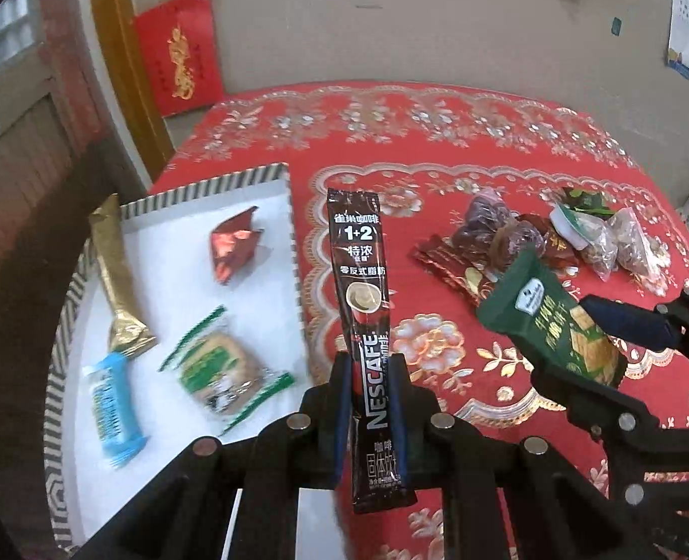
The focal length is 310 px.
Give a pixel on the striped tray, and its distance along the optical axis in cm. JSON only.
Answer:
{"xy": [290, 218], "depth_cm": 23.0}

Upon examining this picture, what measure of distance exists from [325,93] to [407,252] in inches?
14.98

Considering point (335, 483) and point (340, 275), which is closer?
point (335, 483)

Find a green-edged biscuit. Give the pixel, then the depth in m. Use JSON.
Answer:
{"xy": [218, 368], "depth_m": 0.176}

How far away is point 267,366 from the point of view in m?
0.195

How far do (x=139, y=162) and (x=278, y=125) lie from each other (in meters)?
0.369

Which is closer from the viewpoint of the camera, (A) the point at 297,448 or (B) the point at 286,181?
(A) the point at 297,448

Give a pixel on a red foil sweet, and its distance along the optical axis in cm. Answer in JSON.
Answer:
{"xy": [232, 245], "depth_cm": 22.4}

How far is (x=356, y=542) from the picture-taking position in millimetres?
132

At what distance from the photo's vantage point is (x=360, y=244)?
14.3 cm

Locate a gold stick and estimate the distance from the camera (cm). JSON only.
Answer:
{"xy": [117, 284], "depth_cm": 20.7}

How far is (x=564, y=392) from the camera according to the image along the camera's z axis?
3.77 inches

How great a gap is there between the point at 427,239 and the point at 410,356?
4.29 inches

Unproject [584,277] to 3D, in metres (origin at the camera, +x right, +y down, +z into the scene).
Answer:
(0.229, -0.003, 0.231)

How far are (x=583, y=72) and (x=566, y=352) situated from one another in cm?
73.2

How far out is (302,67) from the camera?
0.487 m

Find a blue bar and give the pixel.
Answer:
(109,403)

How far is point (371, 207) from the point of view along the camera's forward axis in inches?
5.95

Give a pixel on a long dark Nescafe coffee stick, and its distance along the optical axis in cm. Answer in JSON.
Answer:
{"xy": [361, 288], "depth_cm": 13.4}

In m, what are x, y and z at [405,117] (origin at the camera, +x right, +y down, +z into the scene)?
(0.086, -0.240, 0.403)

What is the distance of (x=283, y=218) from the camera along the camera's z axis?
0.277 meters

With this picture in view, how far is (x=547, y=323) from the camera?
0.114 m

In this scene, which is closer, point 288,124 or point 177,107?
point 288,124
